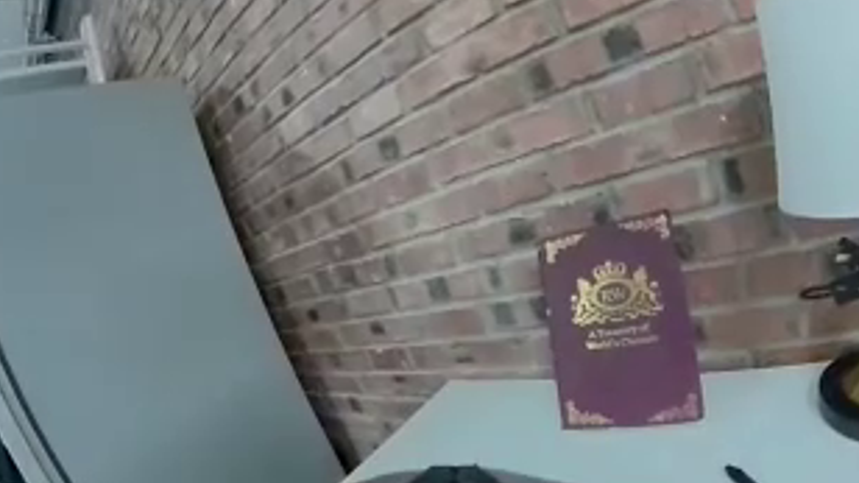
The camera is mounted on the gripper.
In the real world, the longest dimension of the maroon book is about 21.6 centimeters.
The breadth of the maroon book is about 15.2 centimeters.
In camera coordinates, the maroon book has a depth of 43.8 centimeters.
